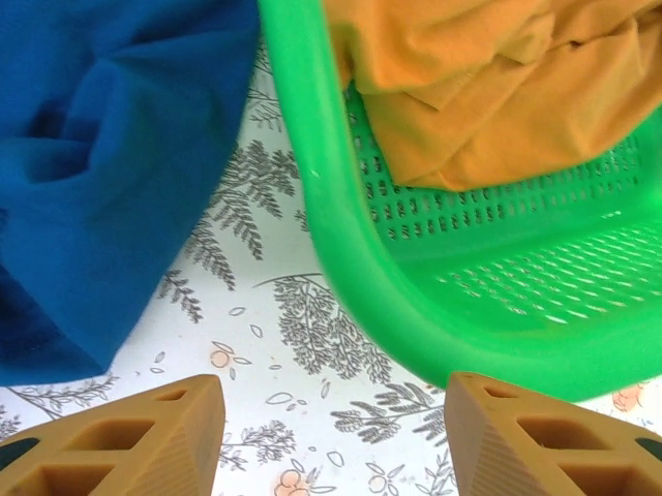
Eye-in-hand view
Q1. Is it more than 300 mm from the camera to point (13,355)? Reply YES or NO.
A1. NO

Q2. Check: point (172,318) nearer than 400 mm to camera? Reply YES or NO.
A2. YES

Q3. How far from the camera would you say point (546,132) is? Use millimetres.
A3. ~199 mm

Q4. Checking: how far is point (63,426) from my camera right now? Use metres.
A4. ~0.068 m

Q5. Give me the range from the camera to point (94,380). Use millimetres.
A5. ~165 mm

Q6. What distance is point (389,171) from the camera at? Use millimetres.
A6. ~195 mm

